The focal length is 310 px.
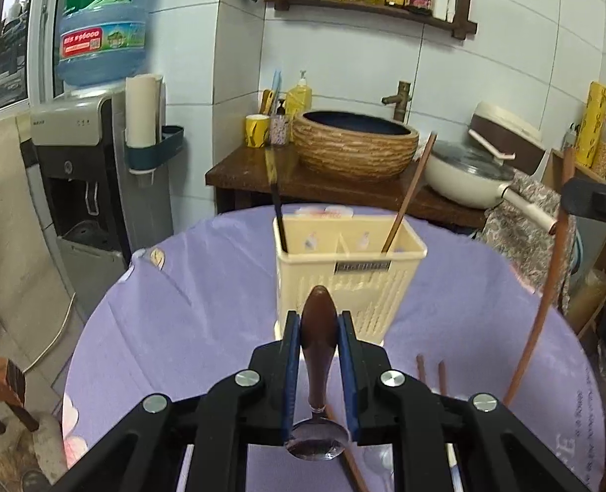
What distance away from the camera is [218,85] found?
0.75 m

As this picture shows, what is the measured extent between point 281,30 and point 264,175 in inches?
24.82

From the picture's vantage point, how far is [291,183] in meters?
0.78

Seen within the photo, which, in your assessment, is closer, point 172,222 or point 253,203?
point 253,203

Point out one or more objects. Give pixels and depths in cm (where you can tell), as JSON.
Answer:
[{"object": "woven basin", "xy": [354, 148], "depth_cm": 73.2}, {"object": "wooden-handled spoon", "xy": [317, 366], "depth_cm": 12.5}, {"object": "brown chopstick", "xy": [400, 215], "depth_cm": 32.0}, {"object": "purple flowered tablecloth", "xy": [198, 316], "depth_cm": 38.0}, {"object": "cream perforated utensil holder", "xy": [347, 282], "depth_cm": 28.0}, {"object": "water dispenser", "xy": [85, 179]}]

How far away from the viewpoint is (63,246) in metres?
0.74

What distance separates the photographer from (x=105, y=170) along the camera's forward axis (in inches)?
23.28

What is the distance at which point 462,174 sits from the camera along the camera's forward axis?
2.251 feet

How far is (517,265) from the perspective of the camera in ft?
2.38

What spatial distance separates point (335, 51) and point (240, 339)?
1.04 meters

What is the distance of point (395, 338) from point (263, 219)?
33.2 centimetres

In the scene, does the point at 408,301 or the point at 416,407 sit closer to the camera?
the point at 416,407

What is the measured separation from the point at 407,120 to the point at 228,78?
677mm

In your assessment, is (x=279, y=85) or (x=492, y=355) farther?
(x=279, y=85)

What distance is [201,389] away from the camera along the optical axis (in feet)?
0.97

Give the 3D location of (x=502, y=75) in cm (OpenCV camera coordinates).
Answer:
(77.3, -67.2, 86.3)

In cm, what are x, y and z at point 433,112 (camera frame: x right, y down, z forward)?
(50.0, -51.7, 101.7)

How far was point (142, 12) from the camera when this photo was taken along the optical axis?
527mm
